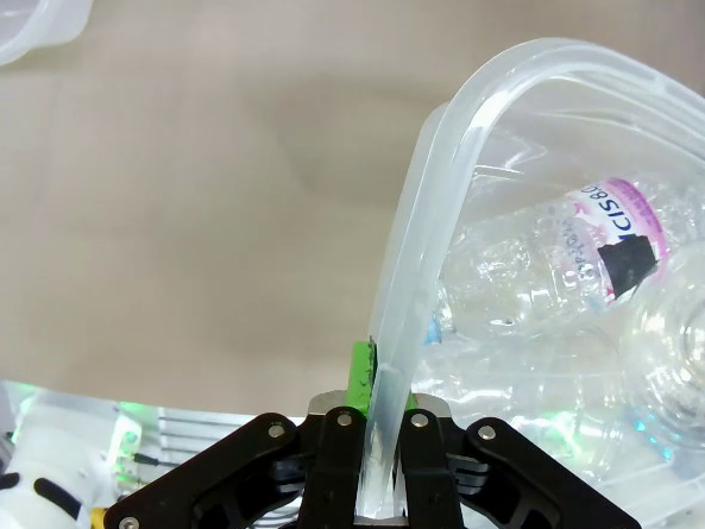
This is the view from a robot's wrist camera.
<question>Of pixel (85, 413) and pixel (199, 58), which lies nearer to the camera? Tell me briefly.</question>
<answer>Pixel (199, 58), I think.</answer>
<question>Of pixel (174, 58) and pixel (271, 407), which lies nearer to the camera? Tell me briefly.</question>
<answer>Pixel (174, 58), I think.</answer>
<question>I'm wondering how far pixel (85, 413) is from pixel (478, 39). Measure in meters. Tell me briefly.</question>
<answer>My estimate is 0.570 metres.</answer>
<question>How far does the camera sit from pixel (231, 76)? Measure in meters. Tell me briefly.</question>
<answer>Close to 0.269 metres.</answer>
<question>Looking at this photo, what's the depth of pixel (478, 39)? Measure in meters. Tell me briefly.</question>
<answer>It's about 0.290 metres away.</answer>
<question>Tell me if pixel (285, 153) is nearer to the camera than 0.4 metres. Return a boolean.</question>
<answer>true</answer>
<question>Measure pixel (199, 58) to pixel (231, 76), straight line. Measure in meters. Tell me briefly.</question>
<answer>Estimated: 0.027 metres.</answer>
